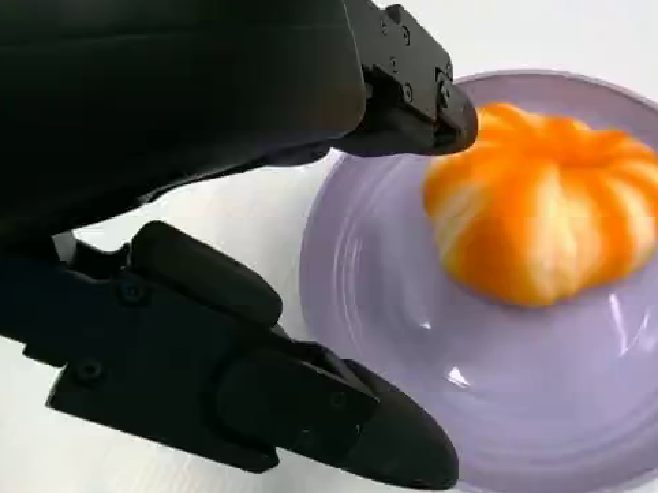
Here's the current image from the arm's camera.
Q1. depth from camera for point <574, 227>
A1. around 21.0 cm

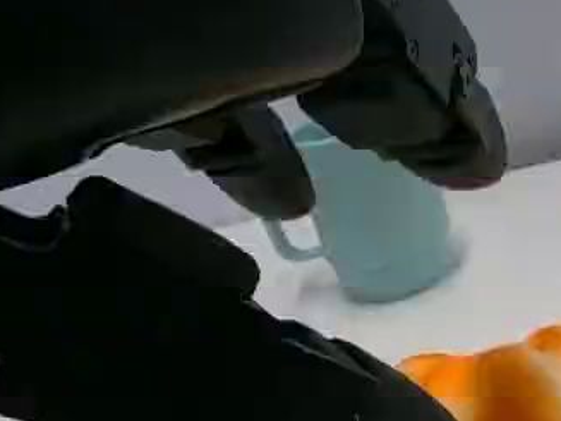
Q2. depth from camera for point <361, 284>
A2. around 37.8 cm

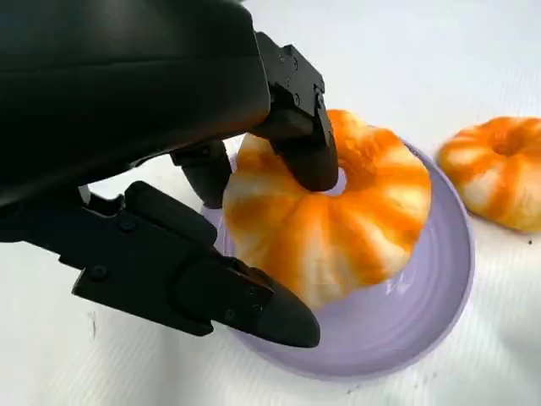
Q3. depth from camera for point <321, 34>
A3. around 36.8 cm

